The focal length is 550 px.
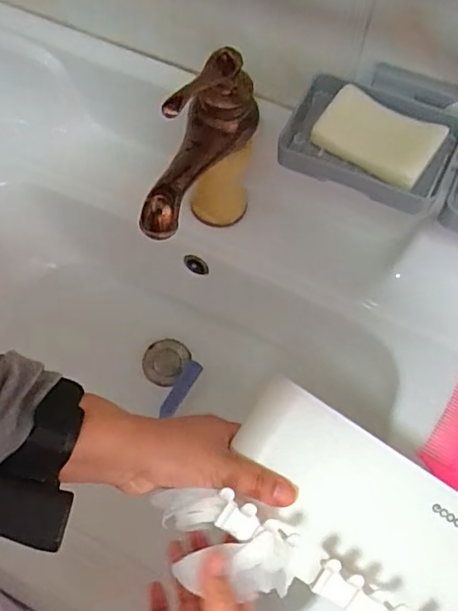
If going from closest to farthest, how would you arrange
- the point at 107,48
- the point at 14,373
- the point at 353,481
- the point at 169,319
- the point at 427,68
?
the point at 14,373 → the point at 353,481 → the point at 427,68 → the point at 107,48 → the point at 169,319

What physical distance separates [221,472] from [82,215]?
37.7 centimetres

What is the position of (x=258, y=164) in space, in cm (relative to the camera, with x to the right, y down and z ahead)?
(3.1, -14.7, 58.3)

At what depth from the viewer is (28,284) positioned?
665 mm

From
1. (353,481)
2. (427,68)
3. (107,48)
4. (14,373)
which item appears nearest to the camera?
(14,373)

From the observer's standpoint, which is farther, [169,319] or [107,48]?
[169,319]

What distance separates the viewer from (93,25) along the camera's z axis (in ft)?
1.867

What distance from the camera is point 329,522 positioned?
38.2 cm

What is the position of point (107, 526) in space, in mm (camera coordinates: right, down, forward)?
(-94, 173, 411)

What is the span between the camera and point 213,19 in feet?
1.618

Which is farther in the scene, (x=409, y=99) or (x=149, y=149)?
(x=149, y=149)

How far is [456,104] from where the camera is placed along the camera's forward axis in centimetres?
43.6

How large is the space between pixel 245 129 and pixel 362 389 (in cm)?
27.8

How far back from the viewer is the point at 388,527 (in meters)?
0.381

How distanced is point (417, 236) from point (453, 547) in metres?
0.288

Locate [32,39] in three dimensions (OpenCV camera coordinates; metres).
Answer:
(-0.211, -0.283, 0.598)

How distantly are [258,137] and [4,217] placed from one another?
0.302m

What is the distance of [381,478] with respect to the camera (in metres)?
0.384

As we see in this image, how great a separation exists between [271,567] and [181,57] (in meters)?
0.463

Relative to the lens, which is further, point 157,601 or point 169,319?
point 169,319

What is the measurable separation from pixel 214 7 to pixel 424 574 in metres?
0.480

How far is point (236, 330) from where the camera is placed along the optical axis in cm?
66.6

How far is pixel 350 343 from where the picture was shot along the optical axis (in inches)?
22.62
